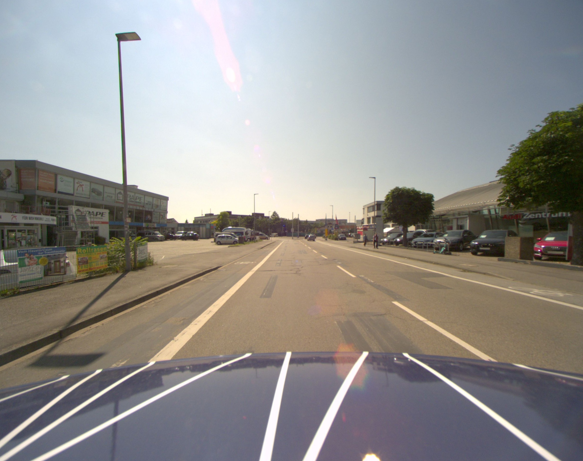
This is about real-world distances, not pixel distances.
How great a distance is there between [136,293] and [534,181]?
1519 centimetres

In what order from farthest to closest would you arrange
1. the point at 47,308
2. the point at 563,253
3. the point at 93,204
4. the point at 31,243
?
the point at 93,204 > the point at 31,243 > the point at 563,253 > the point at 47,308

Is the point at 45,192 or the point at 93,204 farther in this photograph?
the point at 93,204

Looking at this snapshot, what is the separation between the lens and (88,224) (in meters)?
28.2

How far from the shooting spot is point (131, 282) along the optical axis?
24.7 feet

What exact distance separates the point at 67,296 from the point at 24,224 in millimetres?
25783

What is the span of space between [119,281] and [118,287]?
3.16 feet

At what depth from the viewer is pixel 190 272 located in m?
9.99

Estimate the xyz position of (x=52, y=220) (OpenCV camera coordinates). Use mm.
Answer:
(-26136, -1087, 24619)

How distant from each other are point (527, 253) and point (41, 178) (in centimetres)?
4709

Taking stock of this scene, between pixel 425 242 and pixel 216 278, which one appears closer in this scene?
pixel 216 278

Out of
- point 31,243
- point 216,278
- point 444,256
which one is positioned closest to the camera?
point 216,278

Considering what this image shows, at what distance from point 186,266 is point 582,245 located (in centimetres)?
1791

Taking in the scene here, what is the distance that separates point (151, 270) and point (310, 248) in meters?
17.2

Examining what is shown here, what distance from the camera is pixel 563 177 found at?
29.3 feet

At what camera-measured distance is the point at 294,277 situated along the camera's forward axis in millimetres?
8970

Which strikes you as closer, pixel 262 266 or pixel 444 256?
pixel 262 266

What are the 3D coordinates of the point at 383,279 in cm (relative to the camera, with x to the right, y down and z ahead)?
(344, 185, 849)

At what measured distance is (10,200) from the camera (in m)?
26.5

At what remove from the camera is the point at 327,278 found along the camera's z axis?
8753 millimetres

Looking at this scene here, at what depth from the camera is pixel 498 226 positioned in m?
23.6

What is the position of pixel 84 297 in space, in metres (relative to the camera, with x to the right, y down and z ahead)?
(-5.32, 1.74, 5.72)

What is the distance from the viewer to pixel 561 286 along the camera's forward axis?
25.0 feet
